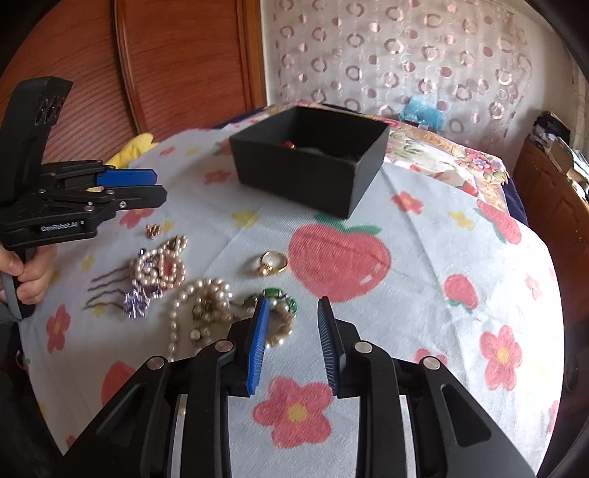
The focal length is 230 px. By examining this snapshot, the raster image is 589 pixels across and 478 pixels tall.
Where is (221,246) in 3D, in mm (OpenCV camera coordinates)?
(-58, -1, 179)

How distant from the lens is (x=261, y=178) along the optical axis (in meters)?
0.210

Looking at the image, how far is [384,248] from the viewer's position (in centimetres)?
17.1

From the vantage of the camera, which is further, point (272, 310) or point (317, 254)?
point (317, 254)

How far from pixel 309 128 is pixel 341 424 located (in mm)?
309

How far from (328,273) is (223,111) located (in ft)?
3.951

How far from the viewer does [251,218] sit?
7.82 inches

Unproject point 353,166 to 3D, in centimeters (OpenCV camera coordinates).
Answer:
(4.2, -5.7, 15.0)

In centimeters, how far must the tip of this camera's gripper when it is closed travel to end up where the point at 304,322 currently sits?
1.3

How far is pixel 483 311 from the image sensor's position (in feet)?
0.410

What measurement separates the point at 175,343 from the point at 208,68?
1190 mm

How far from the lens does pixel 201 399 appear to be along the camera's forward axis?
0.165 feet

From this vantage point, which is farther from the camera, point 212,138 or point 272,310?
point 212,138

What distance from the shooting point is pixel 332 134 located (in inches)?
10.09

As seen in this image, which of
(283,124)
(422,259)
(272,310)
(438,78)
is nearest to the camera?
(272,310)

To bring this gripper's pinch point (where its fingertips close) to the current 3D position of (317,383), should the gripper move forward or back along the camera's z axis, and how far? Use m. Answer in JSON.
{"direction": "back", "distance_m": 0.019}

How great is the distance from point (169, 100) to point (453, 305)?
3.594 feet

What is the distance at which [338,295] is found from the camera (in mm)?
147

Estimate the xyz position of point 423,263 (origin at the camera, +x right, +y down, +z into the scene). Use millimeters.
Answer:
(103, 12, 159)

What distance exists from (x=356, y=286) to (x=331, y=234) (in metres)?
0.051

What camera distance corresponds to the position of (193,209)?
213 mm

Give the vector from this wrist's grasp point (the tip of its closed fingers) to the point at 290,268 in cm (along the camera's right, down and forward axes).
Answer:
(-0.3, -2.2, 3.3)

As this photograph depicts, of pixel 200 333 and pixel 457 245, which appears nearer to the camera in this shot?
pixel 200 333

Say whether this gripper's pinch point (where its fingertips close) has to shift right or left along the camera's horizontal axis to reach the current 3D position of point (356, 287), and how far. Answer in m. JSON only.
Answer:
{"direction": "right", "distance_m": 0.042}

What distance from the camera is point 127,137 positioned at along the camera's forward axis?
64.5 centimetres

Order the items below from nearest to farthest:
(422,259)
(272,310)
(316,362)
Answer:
(316,362)
(272,310)
(422,259)

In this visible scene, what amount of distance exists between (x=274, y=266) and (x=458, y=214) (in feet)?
0.659
